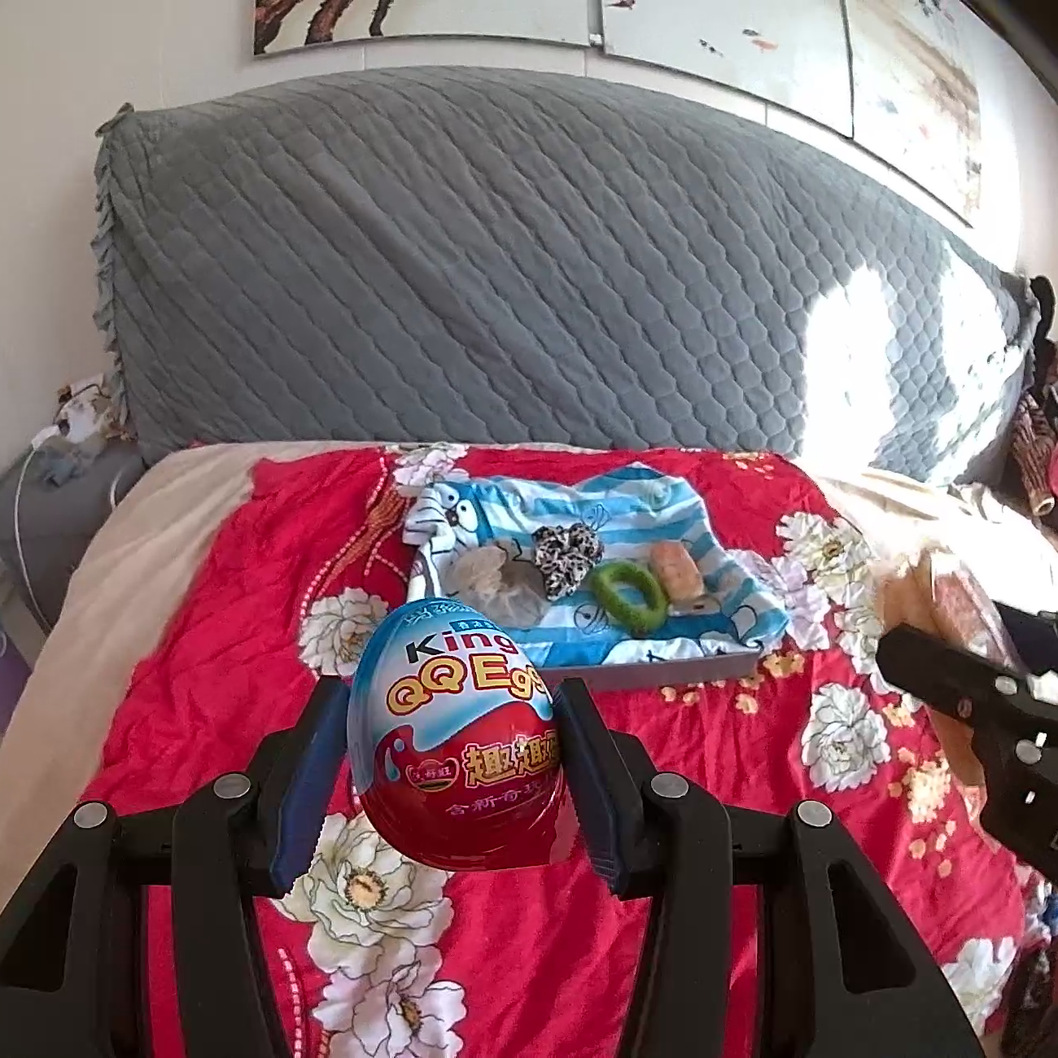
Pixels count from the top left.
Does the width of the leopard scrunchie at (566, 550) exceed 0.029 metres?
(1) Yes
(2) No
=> 1
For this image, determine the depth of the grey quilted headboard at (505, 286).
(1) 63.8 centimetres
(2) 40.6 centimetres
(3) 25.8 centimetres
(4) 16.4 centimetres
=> 1
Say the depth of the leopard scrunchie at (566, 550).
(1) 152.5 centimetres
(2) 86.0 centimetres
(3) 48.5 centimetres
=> 3
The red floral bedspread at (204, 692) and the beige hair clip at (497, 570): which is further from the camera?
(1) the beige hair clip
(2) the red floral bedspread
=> 1
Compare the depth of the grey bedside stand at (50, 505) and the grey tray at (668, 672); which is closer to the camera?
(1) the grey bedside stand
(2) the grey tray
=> 2
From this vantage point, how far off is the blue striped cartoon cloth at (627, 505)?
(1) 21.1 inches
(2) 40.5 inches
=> 1
